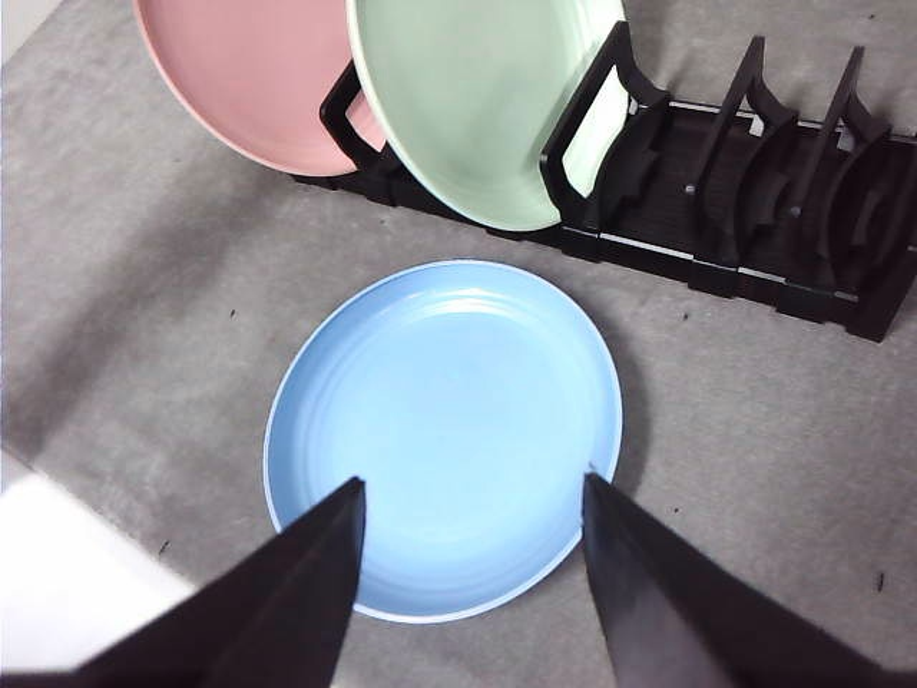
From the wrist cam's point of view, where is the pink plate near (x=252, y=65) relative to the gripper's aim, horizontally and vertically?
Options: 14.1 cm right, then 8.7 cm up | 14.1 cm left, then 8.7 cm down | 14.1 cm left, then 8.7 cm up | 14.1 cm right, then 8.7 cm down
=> 14.1 cm left, then 8.7 cm up
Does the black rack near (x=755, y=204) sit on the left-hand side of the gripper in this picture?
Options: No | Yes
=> No
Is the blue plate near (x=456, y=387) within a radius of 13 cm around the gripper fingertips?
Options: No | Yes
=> No
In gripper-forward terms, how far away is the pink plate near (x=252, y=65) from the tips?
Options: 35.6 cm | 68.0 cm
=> 35.6 cm
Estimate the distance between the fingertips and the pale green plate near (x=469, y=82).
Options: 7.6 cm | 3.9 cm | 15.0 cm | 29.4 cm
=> 29.4 cm
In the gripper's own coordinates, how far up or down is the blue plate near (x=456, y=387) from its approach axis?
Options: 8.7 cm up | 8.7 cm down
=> 8.7 cm down
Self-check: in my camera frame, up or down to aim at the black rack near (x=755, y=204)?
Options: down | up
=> up
